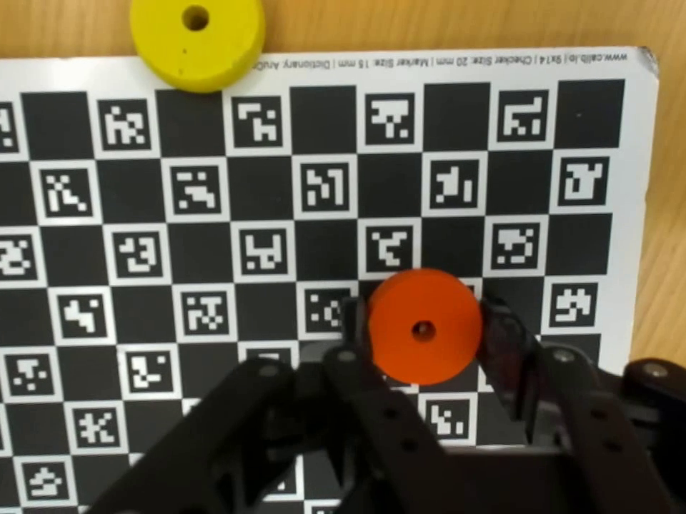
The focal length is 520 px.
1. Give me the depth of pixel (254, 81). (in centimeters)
It's about 15.5 centimeters away.
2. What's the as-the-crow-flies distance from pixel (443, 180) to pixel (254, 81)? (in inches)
2.5 inches or so.
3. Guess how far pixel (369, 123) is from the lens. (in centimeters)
Close to 15.8 centimeters.
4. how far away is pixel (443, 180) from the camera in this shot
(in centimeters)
That's 16.3 centimeters.
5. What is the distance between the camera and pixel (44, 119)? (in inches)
Somewhere near 6.1 inches.
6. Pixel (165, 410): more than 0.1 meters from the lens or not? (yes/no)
yes
